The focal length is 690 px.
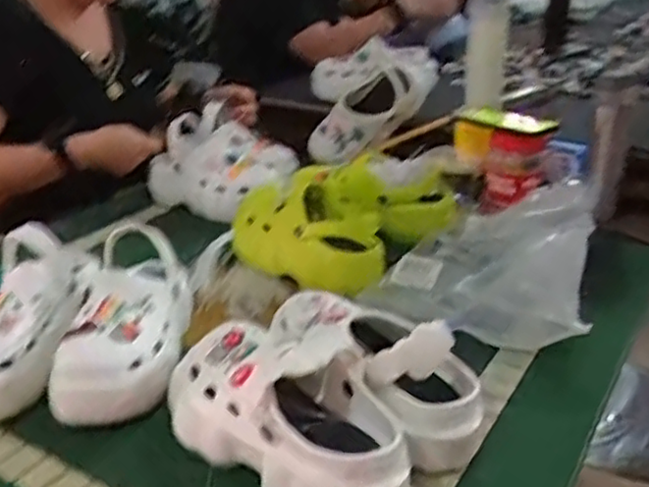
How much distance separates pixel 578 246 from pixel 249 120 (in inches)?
28.27

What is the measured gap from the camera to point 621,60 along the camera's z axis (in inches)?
91.11

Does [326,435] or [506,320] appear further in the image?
[506,320]

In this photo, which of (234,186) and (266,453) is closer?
(266,453)

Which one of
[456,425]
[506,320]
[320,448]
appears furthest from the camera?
[506,320]

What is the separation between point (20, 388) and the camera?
0.670m

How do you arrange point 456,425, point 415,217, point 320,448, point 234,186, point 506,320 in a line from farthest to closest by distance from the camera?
point 234,186 → point 415,217 → point 506,320 → point 456,425 → point 320,448

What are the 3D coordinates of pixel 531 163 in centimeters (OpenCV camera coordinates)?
(34.9, -13.5, 115.6)

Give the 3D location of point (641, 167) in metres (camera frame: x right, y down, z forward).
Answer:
(0.547, -0.131, 1.184)

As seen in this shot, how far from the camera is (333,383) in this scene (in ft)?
2.044

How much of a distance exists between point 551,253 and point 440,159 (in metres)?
0.587

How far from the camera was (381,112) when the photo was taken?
1.365m

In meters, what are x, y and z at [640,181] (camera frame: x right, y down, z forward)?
(0.551, -0.109, 1.198)

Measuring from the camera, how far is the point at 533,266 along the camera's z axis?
835 mm

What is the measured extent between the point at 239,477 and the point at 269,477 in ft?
0.152

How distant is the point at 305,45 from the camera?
1883 mm

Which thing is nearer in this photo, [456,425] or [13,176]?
[456,425]

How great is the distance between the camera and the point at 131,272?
0.755 meters

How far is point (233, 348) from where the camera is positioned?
0.669 m

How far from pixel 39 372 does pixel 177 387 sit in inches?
5.73

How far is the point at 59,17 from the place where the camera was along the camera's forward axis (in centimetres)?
129.3

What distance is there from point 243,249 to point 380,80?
1.675 feet

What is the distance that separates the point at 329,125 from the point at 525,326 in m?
0.718
